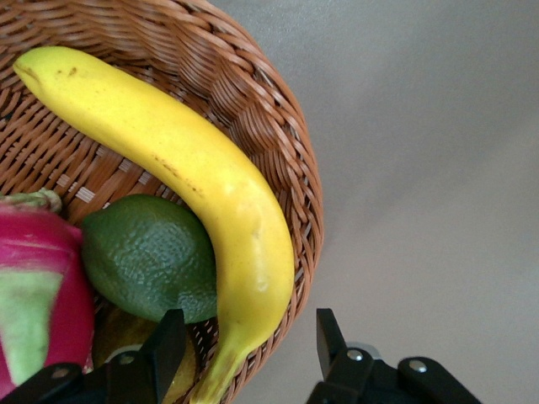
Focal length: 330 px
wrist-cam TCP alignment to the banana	5.6 cm left; 10.2 cm up
